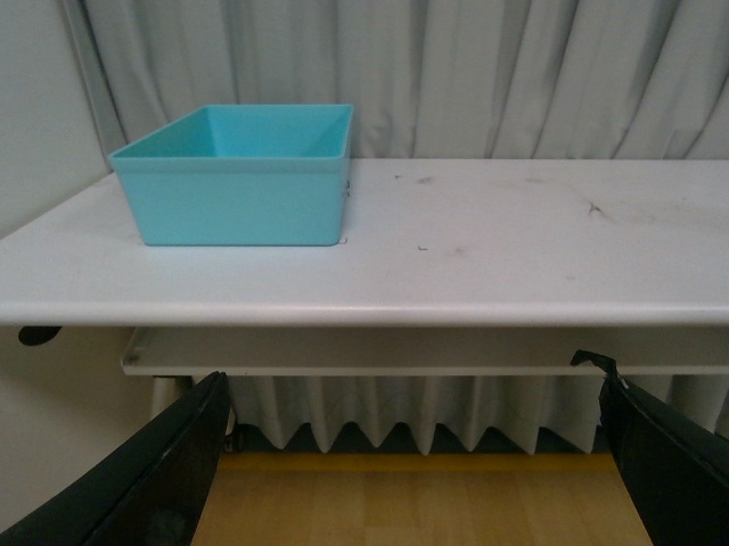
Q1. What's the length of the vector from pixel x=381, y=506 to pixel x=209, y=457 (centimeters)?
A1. around 91.8 centimeters

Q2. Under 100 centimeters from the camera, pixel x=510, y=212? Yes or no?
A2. yes

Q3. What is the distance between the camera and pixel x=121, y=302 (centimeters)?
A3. around 42.1 centimeters

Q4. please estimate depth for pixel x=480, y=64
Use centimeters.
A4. around 67.9 centimeters

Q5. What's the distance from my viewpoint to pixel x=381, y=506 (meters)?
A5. around 0.905 meters

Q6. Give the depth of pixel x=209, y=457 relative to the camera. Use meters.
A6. around 0.090 meters

